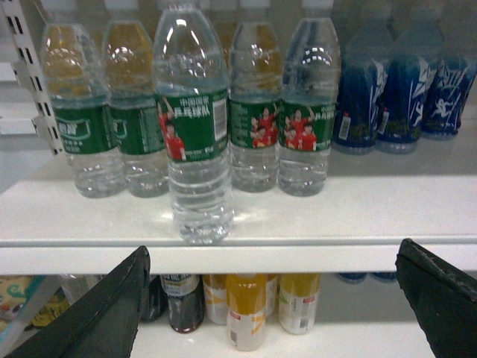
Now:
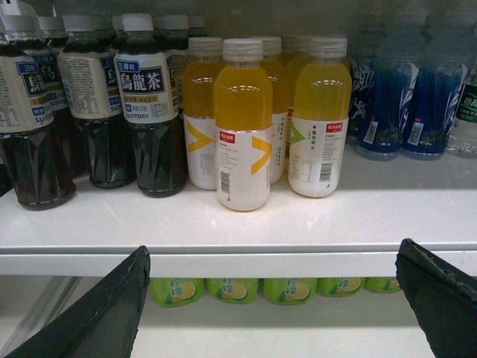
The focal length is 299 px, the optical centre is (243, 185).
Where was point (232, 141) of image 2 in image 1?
[239, 319]
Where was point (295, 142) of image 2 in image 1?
[283, 304]
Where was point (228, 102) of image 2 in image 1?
[236, 298]
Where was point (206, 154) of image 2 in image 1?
[219, 309]
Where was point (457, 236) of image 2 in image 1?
out of view
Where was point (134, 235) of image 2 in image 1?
out of view
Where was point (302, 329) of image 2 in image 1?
out of view
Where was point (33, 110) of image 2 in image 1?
hidden
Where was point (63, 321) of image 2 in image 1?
on the gripper
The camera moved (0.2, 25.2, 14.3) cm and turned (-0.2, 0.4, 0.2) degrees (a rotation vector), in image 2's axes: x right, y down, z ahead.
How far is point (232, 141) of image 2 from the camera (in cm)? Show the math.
Match in image 1: (239, 319)
Lens distortion: small
Corrected for the turn = (239, 319) rotated by (0.2, -0.4, -0.2) degrees = (237, 318)
Shift in y = 318 - 141 = 177 px
Pixels from centre = 318 - 185 = 133 px
Depth = (focal length * move down - pixels from centre * move ahead) / shift = (299 * 25.2 - 133 * 14.3) / 177 = (7534.8 - 1901.9) / 177 = 5632.9 / 177 = 31.8 cm
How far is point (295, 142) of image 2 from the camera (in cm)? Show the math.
Match in image 1: (283, 304)
Lens distortion: small
Corrected for the turn = (283, 304) rotated by (0.2, -0.4, -0.2) degrees = (281, 303)
Shift in y = 303 - 142 = 161 px
Pixels from centre = 303 - 185 = 118 px
Depth = (focal length * move down - pixels from centre * move ahead) / shift = (299 * 25.2 - 118 * 14.3) / 161 = (7534.8 - 1687.4) / 161 = 5847.4 / 161 = 36.3 cm
